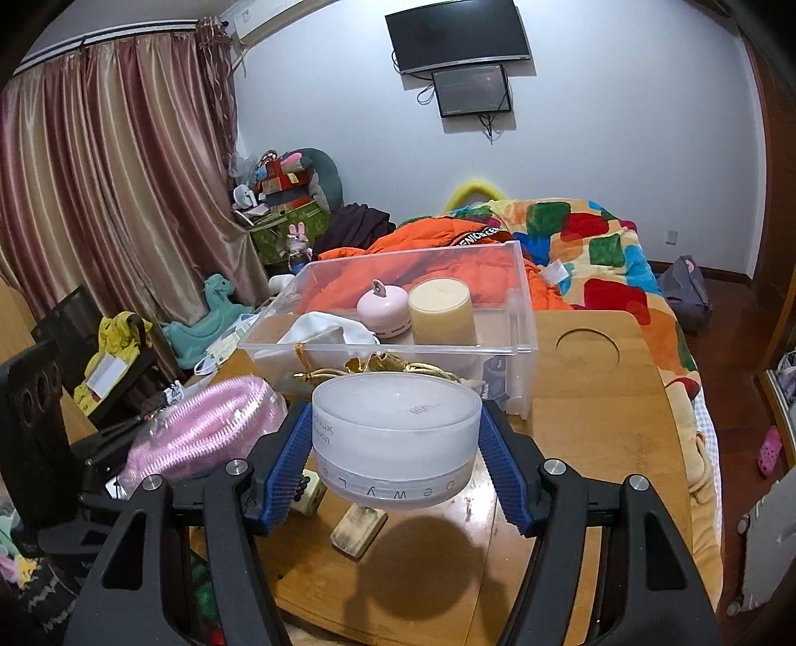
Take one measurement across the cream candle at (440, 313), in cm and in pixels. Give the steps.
Actual size: about 5.3 cm
Edges: (410, 317), (473, 310)
Size in pixels = sqrt((473 - 410)^2 + (317 - 310)^2) = 63 px
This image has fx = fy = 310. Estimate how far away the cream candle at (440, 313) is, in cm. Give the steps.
Distance = focal length * actual size / size in pixels = 310 * 5.3 / 63 = 26.1 cm
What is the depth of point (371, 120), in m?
1.558
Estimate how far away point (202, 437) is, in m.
0.129
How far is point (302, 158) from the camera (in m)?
1.668
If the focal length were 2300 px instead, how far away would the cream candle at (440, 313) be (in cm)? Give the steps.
Distance = focal length * actual size / size in pixels = 2300 * 5.3 / 63 = 193.5 cm
